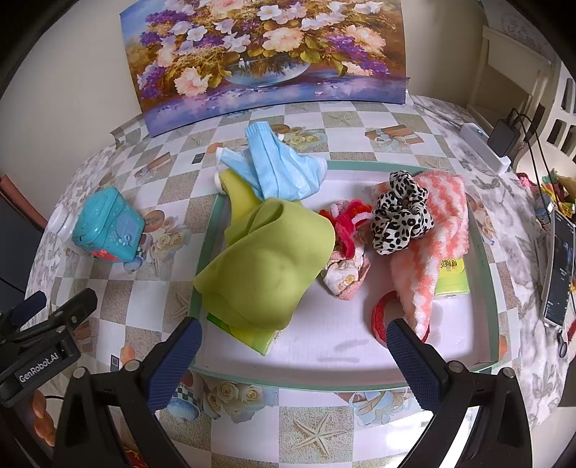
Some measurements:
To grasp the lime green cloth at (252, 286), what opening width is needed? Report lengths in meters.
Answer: about 0.070 meters
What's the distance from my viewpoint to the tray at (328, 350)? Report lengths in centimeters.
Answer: about 17.8 centimeters
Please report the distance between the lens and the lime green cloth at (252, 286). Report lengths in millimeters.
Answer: about 152 millimeters
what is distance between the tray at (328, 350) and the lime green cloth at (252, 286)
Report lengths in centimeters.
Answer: about 8.9 centimeters
